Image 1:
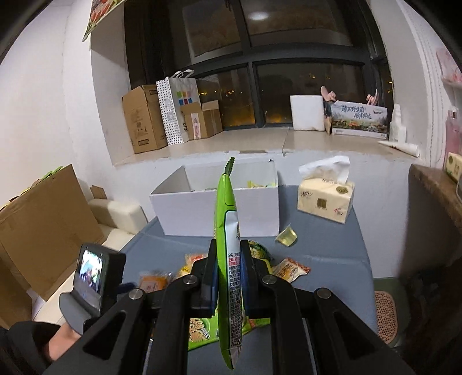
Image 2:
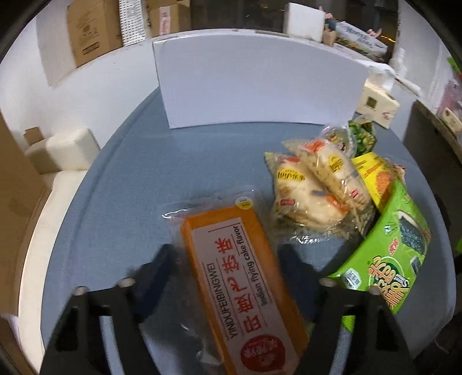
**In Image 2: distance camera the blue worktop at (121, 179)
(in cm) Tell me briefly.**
About 16.4 cm from the camera.

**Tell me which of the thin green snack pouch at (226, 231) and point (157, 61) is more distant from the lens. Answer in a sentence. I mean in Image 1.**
Point (157, 61) is the more distant one.

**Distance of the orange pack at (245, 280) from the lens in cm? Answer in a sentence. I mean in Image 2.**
It's roughly 9.3 cm from the lens.

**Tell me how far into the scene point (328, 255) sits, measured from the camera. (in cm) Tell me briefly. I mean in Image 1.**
Maybe 29.3 cm.

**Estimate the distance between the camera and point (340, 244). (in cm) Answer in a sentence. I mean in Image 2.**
It's roughly 12.3 cm from the lens.

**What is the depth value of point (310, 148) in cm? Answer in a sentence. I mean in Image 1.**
Point (310, 148) sits about 49.7 cm away.

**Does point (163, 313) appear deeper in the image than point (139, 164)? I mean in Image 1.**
No.

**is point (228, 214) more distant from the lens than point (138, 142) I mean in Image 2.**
No.

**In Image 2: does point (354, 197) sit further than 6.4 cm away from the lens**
Yes.

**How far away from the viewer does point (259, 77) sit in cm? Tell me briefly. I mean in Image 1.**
Close to 87.0 cm.

